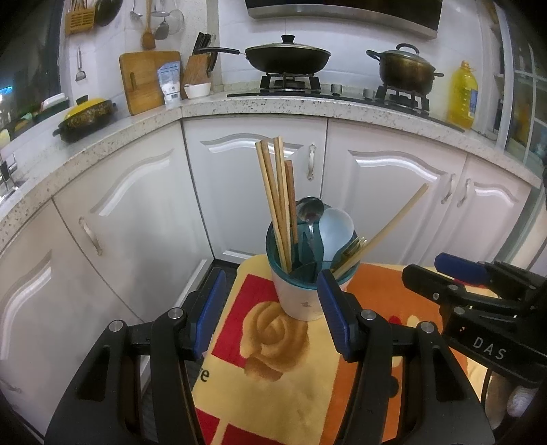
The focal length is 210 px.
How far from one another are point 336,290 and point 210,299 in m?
0.061

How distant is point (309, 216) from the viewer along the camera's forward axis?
29.0 cm

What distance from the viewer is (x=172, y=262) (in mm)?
679

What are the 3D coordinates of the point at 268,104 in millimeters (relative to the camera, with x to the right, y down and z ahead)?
(-5, -305, 476)

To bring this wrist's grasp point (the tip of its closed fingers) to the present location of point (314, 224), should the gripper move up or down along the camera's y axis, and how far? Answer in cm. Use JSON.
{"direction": "up", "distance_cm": 3.5}

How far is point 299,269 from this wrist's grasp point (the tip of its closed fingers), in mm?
174

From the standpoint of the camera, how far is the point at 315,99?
452 mm

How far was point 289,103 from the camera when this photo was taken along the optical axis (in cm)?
46.1

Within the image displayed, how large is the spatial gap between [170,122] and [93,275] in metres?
0.474

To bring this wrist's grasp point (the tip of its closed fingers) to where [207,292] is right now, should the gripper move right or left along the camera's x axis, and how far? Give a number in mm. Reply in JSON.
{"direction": "left", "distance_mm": 32}

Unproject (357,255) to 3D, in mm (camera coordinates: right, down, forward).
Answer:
(101, 36, 229)

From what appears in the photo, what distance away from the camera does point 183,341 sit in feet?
0.219

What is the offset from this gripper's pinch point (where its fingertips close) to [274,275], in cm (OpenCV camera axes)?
(0.5, 2.7, 12.1)

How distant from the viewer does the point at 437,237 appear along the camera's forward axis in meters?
0.585

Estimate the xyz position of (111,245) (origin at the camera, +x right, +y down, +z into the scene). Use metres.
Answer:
(-0.390, 0.052, 0.408)

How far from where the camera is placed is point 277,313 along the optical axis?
0.313m

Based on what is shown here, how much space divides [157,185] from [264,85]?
56.5cm

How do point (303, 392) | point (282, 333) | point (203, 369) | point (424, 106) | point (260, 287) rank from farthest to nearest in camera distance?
1. point (424, 106)
2. point (260, 287)
3. point (282, 333)
4. point (203, 369)
5. point (303, 392)

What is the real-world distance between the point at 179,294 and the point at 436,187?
38.44 inches

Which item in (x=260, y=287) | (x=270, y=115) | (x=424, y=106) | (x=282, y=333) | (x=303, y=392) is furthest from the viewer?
(x=424, y=106)

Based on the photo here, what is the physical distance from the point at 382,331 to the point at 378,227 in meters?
0.662

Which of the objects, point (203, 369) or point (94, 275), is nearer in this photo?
point (203, 369)

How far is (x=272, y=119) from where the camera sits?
20.42 inches

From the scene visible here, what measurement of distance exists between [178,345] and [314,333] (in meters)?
0.268

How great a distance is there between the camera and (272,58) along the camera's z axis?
1.809ft

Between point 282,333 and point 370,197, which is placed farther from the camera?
point 370,197

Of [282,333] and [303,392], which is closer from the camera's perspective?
[303,392]
